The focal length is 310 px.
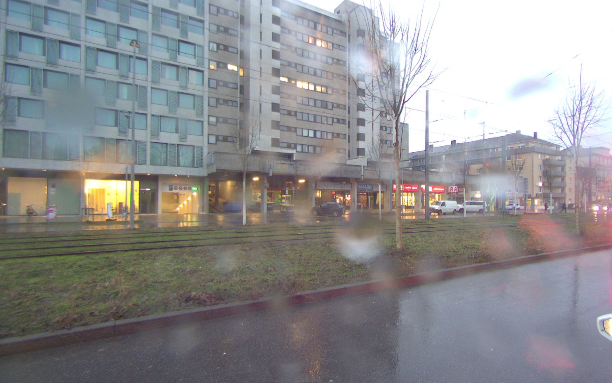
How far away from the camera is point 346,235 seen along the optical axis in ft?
34.4

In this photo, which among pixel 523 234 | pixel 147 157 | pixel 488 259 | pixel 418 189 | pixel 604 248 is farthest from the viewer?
pixel 418 189

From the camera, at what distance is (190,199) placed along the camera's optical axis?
3765cm

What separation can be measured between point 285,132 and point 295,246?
1884 inches

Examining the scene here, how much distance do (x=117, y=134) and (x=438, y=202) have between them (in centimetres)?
4148

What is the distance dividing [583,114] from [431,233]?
7.73m

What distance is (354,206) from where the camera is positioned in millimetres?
47554

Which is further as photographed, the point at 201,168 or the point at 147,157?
the point at 201,168

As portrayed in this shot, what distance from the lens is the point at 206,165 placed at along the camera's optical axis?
36006 millimetres

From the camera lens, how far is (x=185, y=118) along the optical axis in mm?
35200

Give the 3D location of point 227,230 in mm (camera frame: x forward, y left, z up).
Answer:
(12137, 3113, -1380)

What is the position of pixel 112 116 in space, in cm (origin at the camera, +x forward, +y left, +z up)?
(3177, 1981, 756)

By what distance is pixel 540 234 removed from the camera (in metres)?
11.9

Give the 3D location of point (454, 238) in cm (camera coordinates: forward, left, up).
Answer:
(1060, -495, -144)

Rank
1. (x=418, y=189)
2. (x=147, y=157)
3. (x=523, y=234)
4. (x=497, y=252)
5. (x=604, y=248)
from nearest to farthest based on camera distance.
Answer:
(x=497, y=252)
(x=604, y=248)
(x=523, y=234)
(x=147, y=157)
(x=418, y=189)

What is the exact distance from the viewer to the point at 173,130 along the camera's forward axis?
34723 mm

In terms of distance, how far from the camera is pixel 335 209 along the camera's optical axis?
37216 mm

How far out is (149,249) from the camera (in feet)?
25.4

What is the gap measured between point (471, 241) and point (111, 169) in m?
33.2

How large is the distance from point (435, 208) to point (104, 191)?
4201 centimetres

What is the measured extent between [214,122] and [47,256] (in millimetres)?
44316

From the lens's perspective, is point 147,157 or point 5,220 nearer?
point 5,220

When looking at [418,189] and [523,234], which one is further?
[418,189]
